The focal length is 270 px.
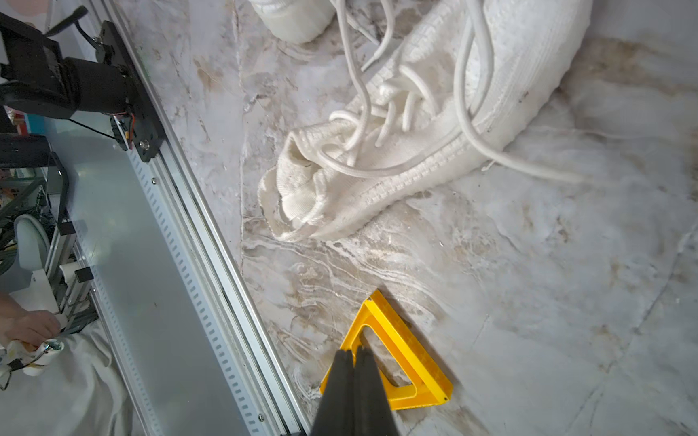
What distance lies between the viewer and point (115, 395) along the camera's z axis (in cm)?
81.2

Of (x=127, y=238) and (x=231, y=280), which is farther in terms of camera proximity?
(x=127, y=238)

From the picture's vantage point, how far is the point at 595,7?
0.142 m

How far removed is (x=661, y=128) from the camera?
13.8 cm

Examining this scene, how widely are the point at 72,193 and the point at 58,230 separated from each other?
10.1 centimetres

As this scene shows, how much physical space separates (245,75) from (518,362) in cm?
34.5

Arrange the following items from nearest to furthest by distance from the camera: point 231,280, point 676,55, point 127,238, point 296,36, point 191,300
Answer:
point 676,55 < point 296,36 < point 231,280 < point 191,300 < point 127,238

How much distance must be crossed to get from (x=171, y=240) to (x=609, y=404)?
513 mm

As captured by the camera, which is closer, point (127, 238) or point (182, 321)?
point (182, 321)

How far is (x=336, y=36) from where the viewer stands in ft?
0.736

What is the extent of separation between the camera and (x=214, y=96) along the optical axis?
0.319 m

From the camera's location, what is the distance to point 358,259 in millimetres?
253

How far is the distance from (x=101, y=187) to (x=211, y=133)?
37.4 cm

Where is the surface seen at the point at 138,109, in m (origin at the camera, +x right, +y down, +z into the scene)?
(-0.306, -0.148, 0.397)

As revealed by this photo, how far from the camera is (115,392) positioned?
0.811m

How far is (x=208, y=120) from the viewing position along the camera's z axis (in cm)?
33.3

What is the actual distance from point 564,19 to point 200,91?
0.356 meters

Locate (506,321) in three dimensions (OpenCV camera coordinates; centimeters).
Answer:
(11.4, 6.9, 19.6)

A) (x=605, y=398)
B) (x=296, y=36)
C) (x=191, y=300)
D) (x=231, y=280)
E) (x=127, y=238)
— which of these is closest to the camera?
(x=605, y=398)

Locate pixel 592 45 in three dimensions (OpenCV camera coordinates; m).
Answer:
(0.136, -0.090, 0.145)

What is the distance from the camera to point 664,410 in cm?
16.0

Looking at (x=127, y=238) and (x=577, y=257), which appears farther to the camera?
(x=127, y=238)

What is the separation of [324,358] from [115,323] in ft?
1.968
